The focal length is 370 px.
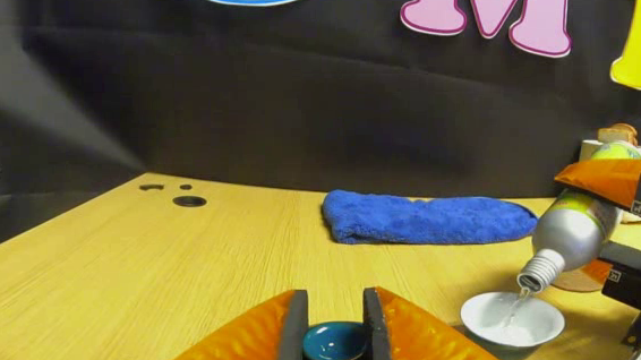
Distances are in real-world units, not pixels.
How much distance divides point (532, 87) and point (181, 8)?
2.207 feet

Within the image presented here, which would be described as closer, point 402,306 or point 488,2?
point 402,306

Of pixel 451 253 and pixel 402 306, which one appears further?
pixel 451 253

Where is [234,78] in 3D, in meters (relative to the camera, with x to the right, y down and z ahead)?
(-0.145, -0.188, 0.564)

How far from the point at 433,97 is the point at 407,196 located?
22.4 centimetres

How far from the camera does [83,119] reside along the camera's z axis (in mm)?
554

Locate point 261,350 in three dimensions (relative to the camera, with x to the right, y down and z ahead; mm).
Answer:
(-19, 62, 101)

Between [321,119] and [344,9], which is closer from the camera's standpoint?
[344,9]

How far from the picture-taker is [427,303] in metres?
0.331

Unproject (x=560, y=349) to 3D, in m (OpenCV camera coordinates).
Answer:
(0.199, 0.179, 0.227)

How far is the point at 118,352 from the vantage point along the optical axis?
200 mm

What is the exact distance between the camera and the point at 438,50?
0.561m

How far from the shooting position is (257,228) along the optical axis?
50.2 cm

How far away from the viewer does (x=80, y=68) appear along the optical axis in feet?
1.665

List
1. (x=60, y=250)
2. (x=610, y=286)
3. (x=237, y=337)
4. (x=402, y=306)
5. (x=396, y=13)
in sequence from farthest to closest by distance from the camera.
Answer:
1. (x=396, y=13)
2. (x=60, y=250)
3. (x=610, y=286)
4. (x=402, y=306)
5. (x=237, y=337)

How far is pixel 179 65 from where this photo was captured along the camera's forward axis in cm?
54.3

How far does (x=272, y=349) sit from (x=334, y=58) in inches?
21.24

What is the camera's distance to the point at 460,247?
1.584 feet

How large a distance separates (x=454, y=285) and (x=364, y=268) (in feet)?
0.351

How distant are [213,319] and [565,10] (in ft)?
2.674

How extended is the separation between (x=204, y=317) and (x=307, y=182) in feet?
1.386

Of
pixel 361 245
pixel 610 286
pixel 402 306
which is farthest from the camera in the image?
pixel 361 245

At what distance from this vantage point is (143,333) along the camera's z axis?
0.231 meters
